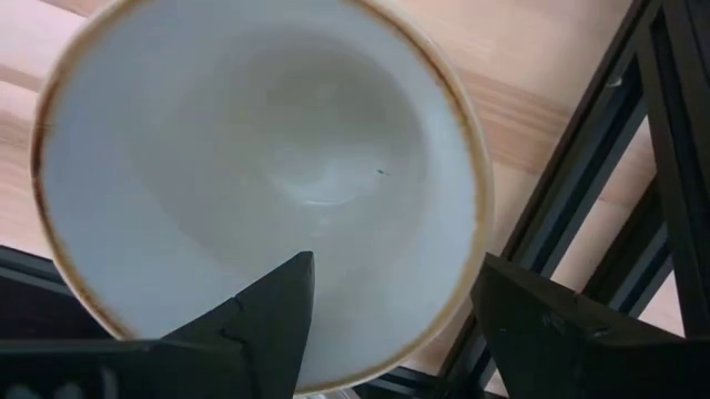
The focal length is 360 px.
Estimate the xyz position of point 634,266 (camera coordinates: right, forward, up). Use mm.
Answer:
(147, 188, -35)

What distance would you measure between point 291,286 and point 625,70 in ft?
0.535

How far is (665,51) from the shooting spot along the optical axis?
0.136m

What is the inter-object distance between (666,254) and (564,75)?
10.9cm

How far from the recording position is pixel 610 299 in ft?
0.637

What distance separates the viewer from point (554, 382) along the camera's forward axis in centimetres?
6.6

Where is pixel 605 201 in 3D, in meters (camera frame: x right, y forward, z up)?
(0.131, 0.188, 0.000)

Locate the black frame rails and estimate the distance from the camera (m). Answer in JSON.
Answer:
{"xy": [600, 166], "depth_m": 0.165}

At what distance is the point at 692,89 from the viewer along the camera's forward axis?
116 millimetres

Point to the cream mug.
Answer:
(261, 182)

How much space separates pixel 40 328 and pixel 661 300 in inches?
15.03

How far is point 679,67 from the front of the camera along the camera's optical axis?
12.4 centimetres

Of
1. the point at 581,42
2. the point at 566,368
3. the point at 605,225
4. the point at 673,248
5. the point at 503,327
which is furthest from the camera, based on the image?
the point at 605,225

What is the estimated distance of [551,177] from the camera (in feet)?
0.592

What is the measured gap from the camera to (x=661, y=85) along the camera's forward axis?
0.128m

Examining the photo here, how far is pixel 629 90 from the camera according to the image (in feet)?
0.500

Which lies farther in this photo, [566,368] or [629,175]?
[629,175]

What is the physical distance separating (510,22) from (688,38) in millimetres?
64

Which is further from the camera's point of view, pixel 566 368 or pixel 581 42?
pixel 581 42
